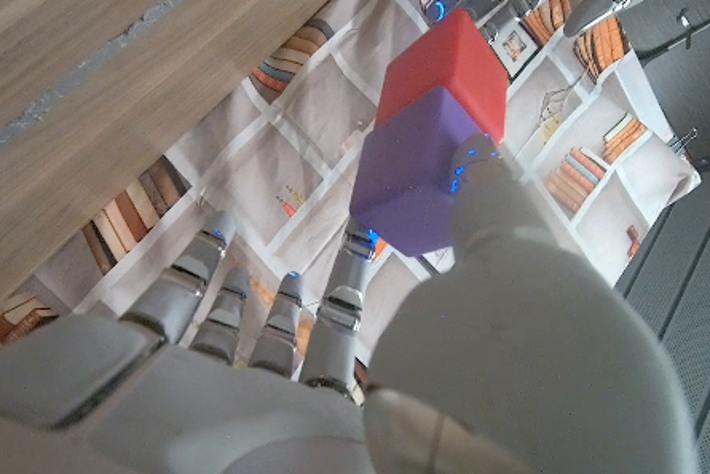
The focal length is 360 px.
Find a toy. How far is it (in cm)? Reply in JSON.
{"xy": [431, 136], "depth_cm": 12.3}
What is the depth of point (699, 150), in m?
1.617
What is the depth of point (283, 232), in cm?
59.8
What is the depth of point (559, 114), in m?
0.756
